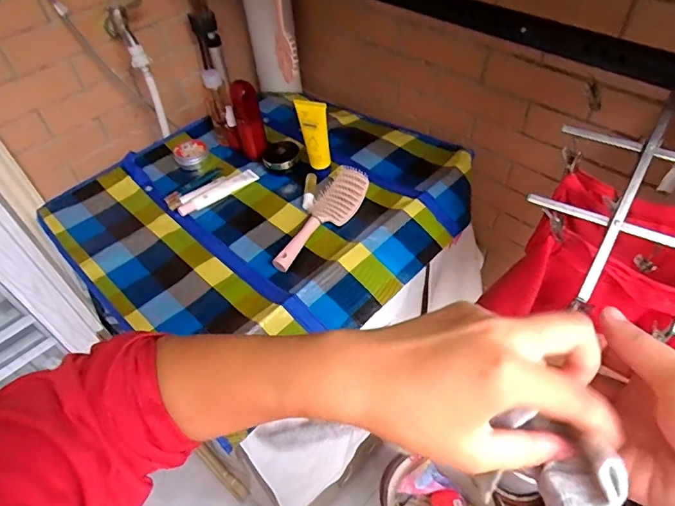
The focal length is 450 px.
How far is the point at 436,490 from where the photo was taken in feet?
3.493

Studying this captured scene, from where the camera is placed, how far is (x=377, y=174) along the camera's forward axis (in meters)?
0.908

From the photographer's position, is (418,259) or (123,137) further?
(123,137)

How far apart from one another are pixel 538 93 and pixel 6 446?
88.3cm

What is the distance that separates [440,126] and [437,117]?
0.022 meters

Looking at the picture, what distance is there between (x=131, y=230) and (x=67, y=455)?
0.663 metres

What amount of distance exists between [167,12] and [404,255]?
81.2 centimetres

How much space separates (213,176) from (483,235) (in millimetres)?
628

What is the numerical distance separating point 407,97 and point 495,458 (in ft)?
3.224

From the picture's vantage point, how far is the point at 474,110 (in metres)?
0.944

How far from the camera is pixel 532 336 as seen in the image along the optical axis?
0.702 ft

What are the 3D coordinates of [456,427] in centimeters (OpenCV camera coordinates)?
(5.4, 7.9, 20.7)

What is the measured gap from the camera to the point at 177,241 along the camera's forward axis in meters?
0.813

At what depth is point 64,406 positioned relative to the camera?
26.0 cm

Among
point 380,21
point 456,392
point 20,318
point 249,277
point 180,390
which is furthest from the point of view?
point 20,318

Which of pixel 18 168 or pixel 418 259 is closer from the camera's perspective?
pixel 418 259

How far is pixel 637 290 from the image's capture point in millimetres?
514

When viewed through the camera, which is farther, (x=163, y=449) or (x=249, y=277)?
(x=249, y=277)

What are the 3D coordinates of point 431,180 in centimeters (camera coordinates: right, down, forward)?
(17.8, -13.7, 85.9)

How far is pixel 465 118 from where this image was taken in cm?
97.6

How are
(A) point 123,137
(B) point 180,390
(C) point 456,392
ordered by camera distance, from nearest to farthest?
(C) point 456,392, (B) point 180,390, (A) point 123,137

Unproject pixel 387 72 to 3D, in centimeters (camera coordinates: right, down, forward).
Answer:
(11.9, -42.6, 107.4)

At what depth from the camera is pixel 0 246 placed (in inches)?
43.28
